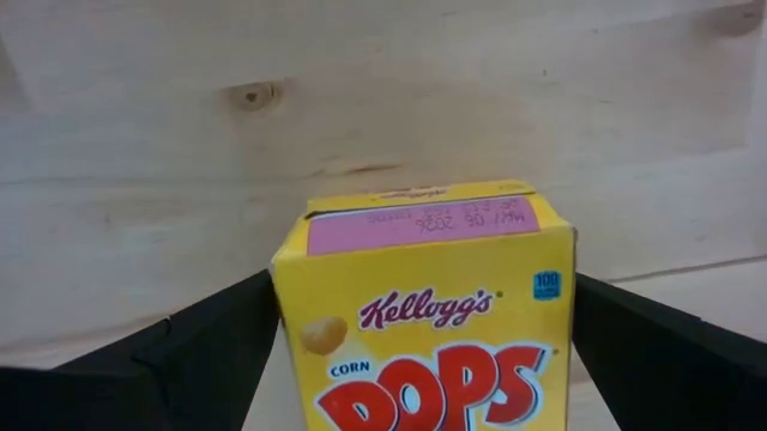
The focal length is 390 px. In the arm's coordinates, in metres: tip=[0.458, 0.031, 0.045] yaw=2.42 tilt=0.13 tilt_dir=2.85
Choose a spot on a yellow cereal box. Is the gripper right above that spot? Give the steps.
Yellow cereal box: at (424, 280)
Spot straight below the gripper: (423, 286)
Offset right in the picture: about -0.002 m
Offset up in the picture: about 0.009 m
Picture right, in the arm's axes = (cos(yaw), sin(yaw)) = (cos(2.42), sin(2.42)) = (-0.751, 0.661)
Picture up, in the arm's axes = (-sin(yaw), cos(yaw)) = (-0.661, -0.751)
Move = offset right * picture right + offset up * picture up = -0.002 * (-0.751, 0.661) + 0.009 * (-0.661, -0.751) = (-0.004, -0.008) m
Goal = tip + move = (0.458, 0.031) + (-0.004, -0.008) = (0.454, 0.023) m
Distance to move = sqrt((-0.004)^2 + (-0.008)^2) = 0.009 m
Lined up (within 0.02 m)? 0.009 < 0.02, so yes
